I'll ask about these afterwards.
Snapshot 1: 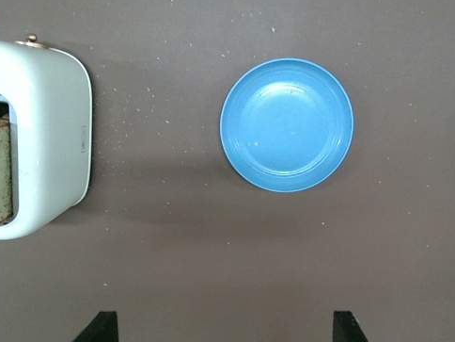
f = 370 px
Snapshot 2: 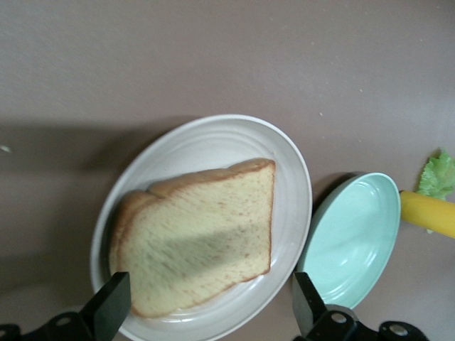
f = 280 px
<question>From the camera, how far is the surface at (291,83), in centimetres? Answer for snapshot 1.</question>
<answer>54 cm.</answer>
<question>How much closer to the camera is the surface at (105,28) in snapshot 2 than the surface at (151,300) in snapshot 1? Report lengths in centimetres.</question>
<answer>46 cm.</answer>
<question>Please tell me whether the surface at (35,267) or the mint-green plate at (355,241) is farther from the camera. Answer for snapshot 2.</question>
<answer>The mint-green plate at (355,241).</answer>
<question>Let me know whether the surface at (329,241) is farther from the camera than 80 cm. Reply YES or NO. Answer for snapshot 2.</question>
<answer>NO.</answer>
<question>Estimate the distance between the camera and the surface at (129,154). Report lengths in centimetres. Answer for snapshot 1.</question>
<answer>57 cm.</answer>
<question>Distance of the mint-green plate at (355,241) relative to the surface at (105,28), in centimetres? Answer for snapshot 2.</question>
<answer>39 cm.</answer>
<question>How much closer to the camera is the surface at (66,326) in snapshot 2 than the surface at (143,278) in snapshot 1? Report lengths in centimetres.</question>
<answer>52 cm.</answer>
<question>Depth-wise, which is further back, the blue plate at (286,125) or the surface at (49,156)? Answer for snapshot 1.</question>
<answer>The blue plate at (286,125).</answer>
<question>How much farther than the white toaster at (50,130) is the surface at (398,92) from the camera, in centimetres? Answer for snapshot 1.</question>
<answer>12 cm.</answer>
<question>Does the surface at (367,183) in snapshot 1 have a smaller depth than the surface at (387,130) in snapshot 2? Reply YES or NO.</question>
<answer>NO.</answer>
